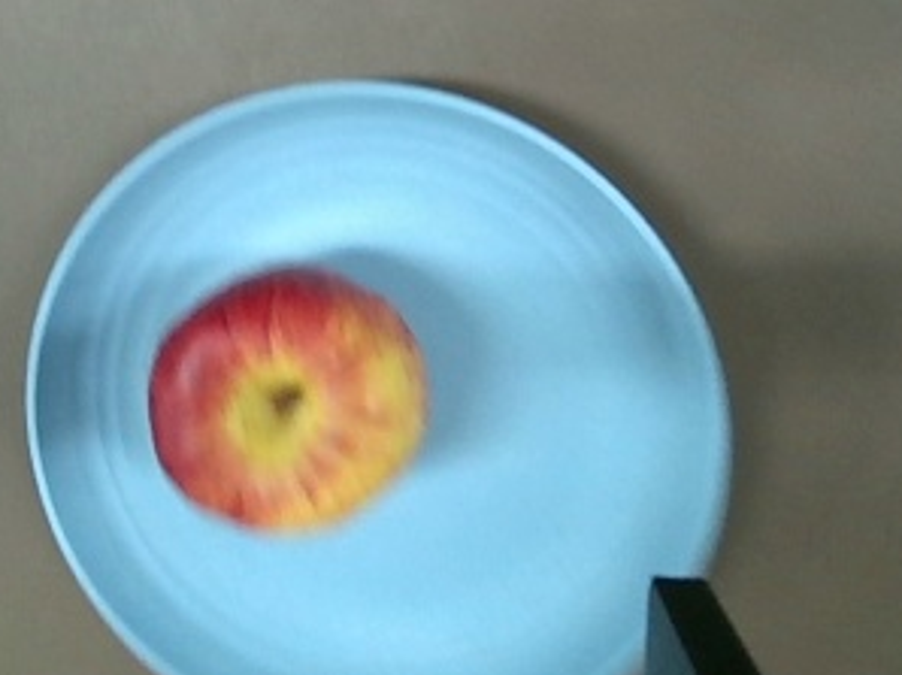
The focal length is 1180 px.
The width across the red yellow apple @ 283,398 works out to 70 millimeters.
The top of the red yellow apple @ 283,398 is 68 millimeters above the table.
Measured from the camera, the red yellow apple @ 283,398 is 289 millimeters away.
